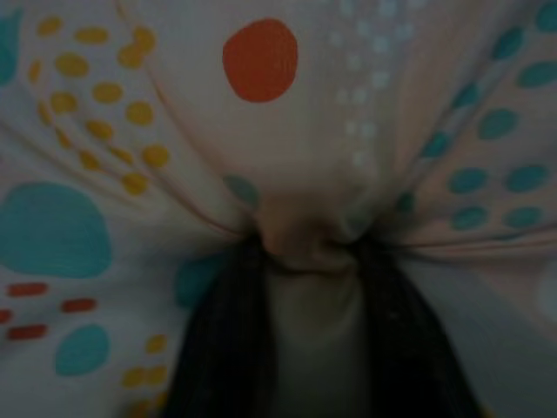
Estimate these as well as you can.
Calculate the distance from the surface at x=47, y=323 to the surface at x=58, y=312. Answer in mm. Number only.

3

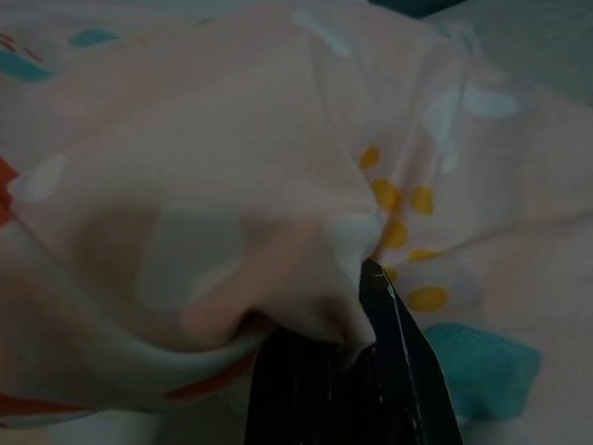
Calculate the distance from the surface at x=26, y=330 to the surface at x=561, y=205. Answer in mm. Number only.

134

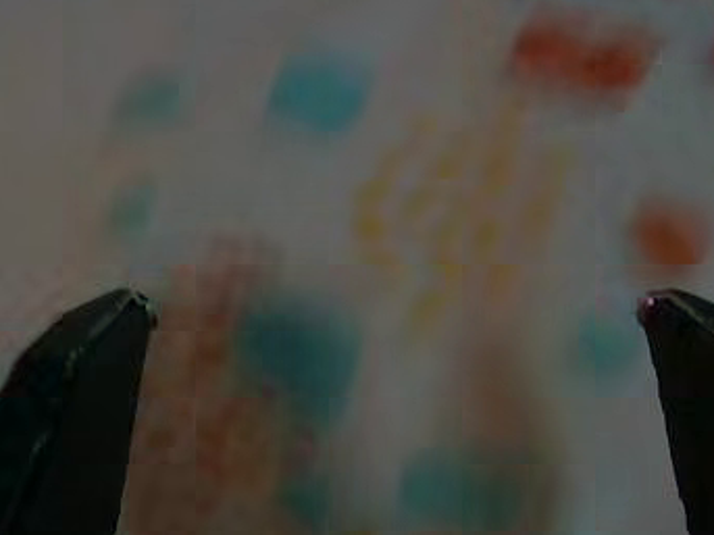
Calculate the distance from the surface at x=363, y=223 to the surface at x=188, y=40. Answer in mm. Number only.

85

